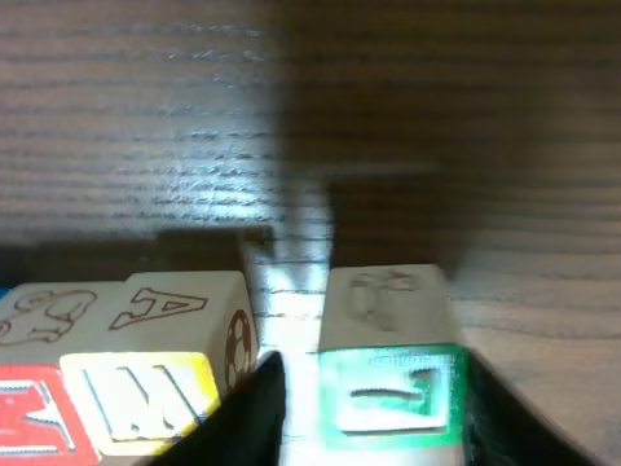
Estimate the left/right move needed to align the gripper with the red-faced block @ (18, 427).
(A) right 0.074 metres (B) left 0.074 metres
B
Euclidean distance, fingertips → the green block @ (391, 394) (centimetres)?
1.2 centimetres
